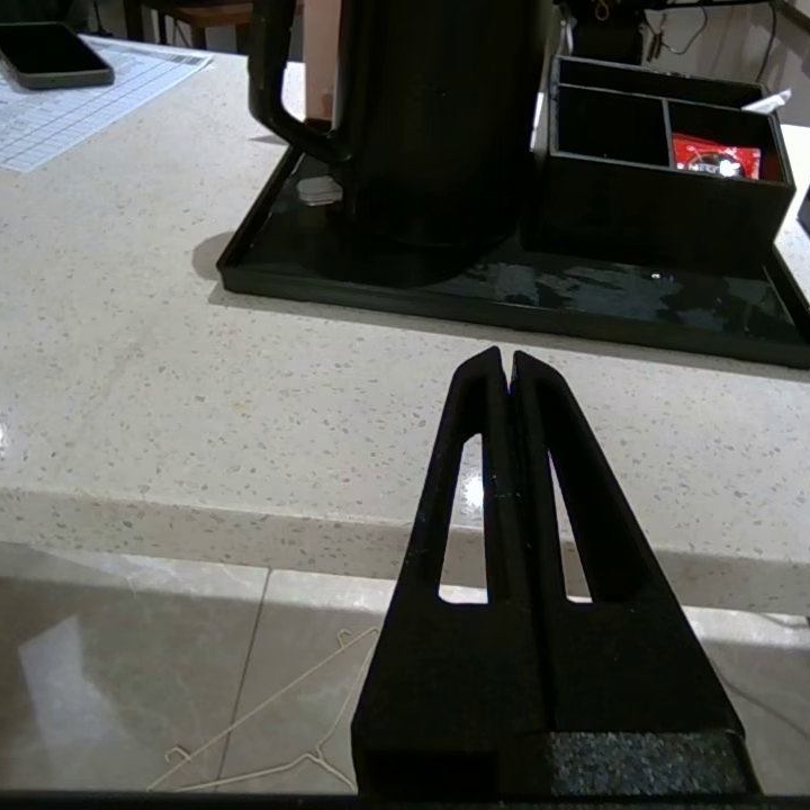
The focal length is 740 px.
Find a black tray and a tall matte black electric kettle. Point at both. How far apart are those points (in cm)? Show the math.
Black tray: pixel (720, 311), depth ≈ 46.2 cm
Tall matte black electric kettle: pixel (440, 57), depth ≈ 40.7 cm
Gap across the image ≈ 21.9 cm
Depth gap = 46.2 - 40.7 = 5.5 cm
Distance = √(gap across the image² + depth gap²) = √(21.9² + 5.5²) = 22.6 cm
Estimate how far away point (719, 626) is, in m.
1.295
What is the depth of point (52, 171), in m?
0.509
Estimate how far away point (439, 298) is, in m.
0.416
